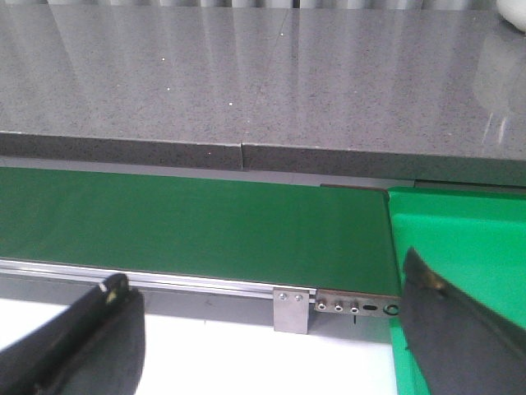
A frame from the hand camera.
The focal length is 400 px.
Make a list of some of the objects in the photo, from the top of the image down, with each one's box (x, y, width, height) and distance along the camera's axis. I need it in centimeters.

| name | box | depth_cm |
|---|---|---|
| dark green panel | [0, 168, 399, 127] | 41.8 |
| bright green panel | [390, 188, 136, 207] | 50.3 |
| metal rail | [0, 258, 316, 45] | 39.9 |
| metal bracket | [273, 288, 36, 46] | 38.4 |
| metal bracket | [315, 290, 85, 28] | 36.8 |

